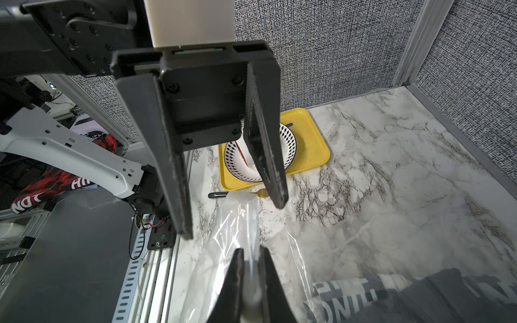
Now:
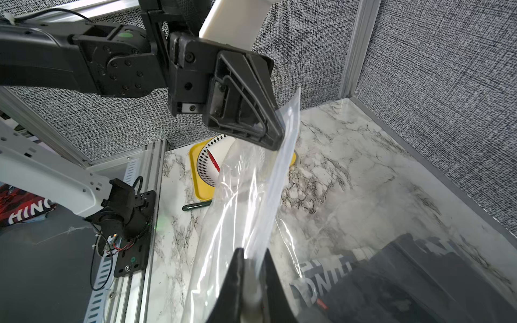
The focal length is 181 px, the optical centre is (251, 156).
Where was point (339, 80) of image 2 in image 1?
[395, 64]
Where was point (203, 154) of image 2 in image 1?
[231, 143]
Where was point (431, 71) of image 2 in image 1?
out of view
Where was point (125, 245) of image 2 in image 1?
[157, 222]
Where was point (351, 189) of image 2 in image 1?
[394, 200]
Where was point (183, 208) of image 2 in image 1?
[209, 195]
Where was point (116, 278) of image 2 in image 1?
[149, 250]
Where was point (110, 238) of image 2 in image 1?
[145, 214]
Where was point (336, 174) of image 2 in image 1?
[376, 180]
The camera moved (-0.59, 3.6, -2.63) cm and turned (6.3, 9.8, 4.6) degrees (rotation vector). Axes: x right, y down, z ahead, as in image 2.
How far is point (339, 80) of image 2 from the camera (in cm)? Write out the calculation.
Same point in image 1: (395, 64)
Lens distortion: small, but non-square pixels can throw off triangulation
Estimated depth ≈ 68.4 cm
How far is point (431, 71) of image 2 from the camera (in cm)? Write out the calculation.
Same point in image 1: out of view, so can't triangulate
Estimated depth ≈ 43.6 cm
